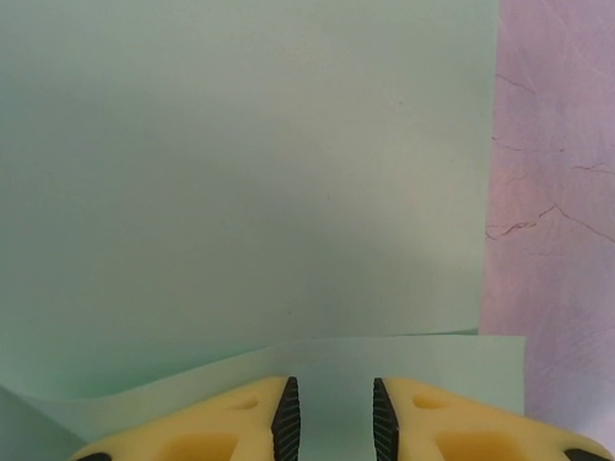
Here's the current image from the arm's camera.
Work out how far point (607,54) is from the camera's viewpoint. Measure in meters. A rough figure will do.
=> Approximately 0.16m.
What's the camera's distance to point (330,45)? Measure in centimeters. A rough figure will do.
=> Approximately 10cm.
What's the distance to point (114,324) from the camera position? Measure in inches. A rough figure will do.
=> Approximately 3in.
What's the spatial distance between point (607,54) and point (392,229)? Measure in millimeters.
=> Approximately 116mm.
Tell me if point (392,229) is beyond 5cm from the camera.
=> Yes.
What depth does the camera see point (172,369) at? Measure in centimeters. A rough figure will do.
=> Approximately 8cm.
